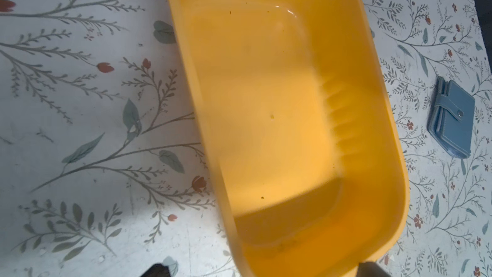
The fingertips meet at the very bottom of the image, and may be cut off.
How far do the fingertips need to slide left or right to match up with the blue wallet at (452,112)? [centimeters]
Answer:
right by 29.8 centimetres
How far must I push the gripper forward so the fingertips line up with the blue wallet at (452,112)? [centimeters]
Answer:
~25.6 centimetres
